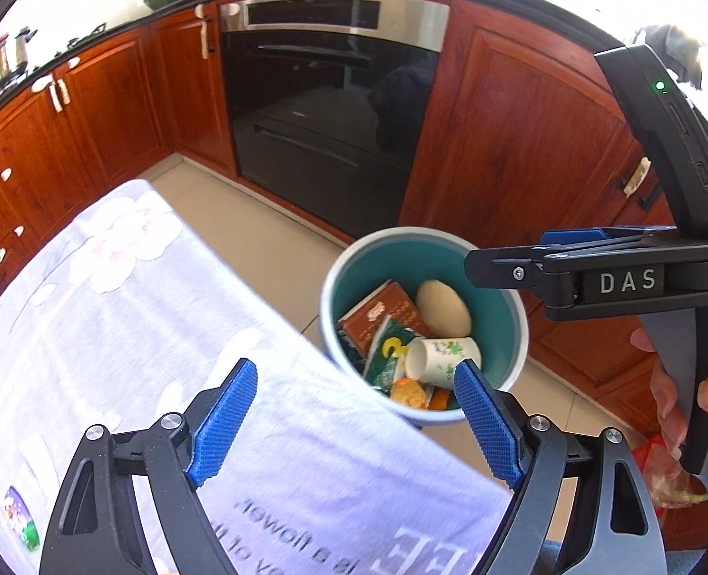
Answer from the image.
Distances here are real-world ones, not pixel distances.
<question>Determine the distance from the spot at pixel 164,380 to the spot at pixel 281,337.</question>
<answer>approx. 97 mm</answer>
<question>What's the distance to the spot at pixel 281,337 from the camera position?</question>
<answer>approx. 205 mm</answer>
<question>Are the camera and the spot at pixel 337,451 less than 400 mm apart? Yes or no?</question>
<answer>yes</answer>
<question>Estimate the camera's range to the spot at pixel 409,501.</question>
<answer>approx. 145 mm</answer>
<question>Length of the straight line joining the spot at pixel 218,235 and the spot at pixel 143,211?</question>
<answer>approx. 644 mm</answer>
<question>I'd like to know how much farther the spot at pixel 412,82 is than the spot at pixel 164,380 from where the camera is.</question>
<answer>approx. 215 mm</answer>
